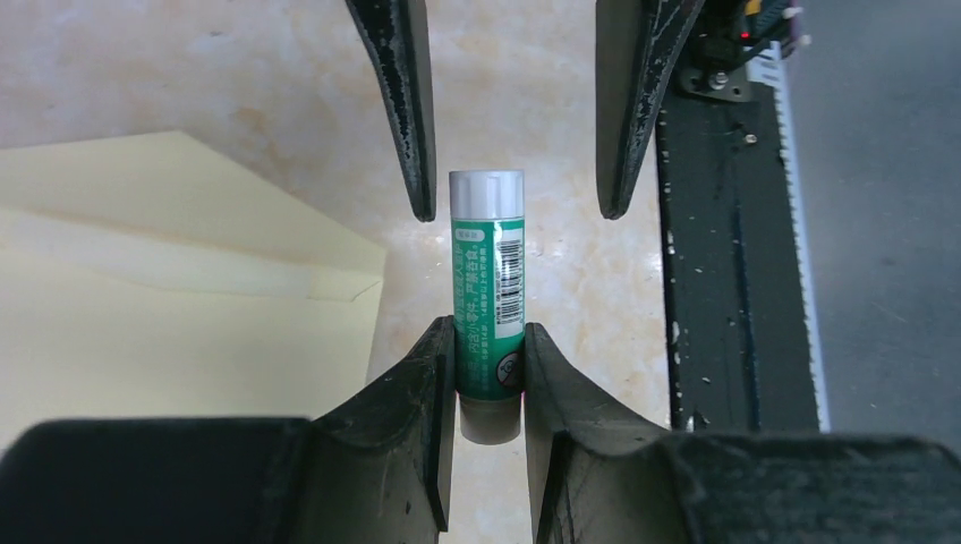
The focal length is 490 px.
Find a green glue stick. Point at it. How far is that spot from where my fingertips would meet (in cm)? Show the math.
Where the fingertips would meet: at (488, 335), depth ≈ 14.9 cm
Green glue stick: at (485, 189), depth ≈ 12.3 cm
Ahead = object depth − fingertip depth = 12.3 − 14.9 = -2.6 cm
Right of the fingertips ≈ -0.1 cm
Down from the fingertips ≈ -4.0 cm
Distance = √(ahead² + right² + down²) = √((-2.6)² + (-0.1)² + (-4.0)²) = 4.8 cm
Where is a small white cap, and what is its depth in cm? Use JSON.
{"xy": [488, 416], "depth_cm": 13.0}
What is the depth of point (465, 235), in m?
0.126
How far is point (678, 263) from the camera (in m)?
0.350
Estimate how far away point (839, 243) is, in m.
0.397
